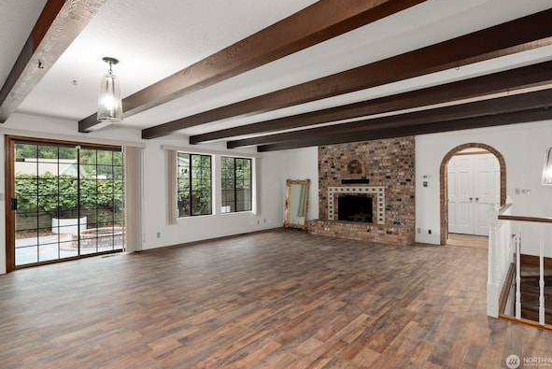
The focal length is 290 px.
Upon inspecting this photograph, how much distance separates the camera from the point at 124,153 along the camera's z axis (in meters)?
6.01

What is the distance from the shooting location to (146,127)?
6.03m

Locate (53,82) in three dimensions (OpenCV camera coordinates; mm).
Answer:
(-2581, -1182, 3339)

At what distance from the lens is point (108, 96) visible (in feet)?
8.18

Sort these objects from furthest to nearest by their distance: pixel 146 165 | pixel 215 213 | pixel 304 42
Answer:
1. pixel 215 213
2. pixel 146 165
3. pixel 304 42

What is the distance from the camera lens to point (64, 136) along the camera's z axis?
5.18m

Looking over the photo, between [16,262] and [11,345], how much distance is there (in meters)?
3.20

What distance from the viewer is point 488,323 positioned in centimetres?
289

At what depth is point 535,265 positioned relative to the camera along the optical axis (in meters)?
5.39

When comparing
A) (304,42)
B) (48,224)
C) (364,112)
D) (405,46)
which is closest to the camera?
(304,42)

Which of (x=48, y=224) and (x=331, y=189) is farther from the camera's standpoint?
(x=331, y=189)

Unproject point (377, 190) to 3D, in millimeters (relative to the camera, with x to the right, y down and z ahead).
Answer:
(2603, 142, 7403)

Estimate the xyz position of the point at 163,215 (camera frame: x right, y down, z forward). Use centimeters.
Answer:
(-254, 70, 658)

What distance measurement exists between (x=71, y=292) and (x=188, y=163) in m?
3.99

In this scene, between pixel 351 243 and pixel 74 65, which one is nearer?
pixel 74 65

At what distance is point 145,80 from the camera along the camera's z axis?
318 centimetres

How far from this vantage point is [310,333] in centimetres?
274

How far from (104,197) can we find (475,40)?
6.53 metres

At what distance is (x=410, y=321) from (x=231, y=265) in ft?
9.75

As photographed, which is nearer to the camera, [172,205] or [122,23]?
[122,23]

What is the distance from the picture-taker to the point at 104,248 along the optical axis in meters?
6.27

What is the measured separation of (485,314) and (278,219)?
669 centimetres

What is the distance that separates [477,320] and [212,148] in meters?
6.30
